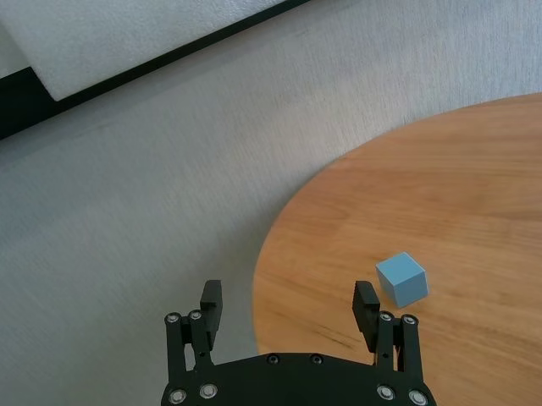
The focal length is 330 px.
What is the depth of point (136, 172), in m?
0.471
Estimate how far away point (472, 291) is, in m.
0.278
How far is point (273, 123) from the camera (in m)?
0.511
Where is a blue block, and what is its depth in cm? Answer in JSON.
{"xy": [401, 277], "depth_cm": 27.9}
